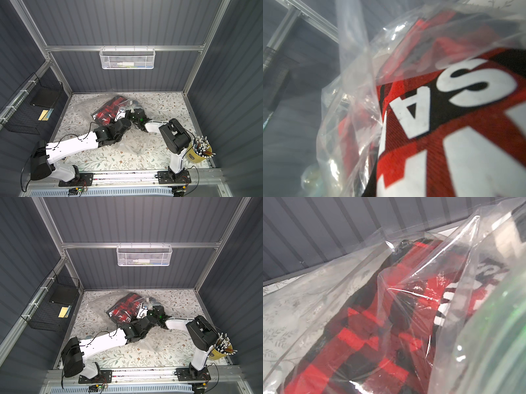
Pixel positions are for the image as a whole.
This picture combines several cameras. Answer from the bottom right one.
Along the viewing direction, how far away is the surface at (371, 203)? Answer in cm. Roughly 53.4 cm
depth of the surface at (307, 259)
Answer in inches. Roughly 25.5 in
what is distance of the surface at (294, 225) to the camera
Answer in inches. Roughly 22.7 in
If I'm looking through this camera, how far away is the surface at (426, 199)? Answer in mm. Roughly 521 mm
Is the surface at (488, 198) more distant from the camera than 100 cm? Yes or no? No
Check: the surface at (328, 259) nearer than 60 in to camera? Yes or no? Yes
